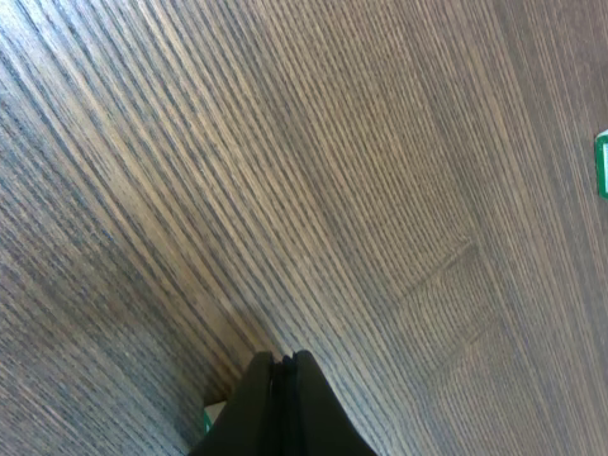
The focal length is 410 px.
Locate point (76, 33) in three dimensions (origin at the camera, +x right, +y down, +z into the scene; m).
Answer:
(-0.049, -0.042, 0.087)

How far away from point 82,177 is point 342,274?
0.254 feet

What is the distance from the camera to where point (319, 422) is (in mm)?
62

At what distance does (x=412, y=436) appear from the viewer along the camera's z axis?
0.16 metres

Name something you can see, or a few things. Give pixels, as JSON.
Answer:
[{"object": "green-printed cube", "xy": [212, 416]}]

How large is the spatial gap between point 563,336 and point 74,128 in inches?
8.47

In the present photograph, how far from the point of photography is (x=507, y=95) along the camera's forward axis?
0.506 ft

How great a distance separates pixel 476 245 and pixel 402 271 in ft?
0.12

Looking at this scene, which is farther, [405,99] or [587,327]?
[587,327]

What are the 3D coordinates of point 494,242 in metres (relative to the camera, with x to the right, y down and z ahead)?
(0.074, 0.006, 0.162)

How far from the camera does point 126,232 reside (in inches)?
3.82

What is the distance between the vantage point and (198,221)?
10.5 cm

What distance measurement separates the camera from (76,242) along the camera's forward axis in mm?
92

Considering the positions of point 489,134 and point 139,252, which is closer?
point 139,252

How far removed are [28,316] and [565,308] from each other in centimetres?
21.0

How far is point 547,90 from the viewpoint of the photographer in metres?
0.17

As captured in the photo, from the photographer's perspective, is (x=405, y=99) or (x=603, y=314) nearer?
(x=405, y=99)

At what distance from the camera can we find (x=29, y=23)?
0.270 ft
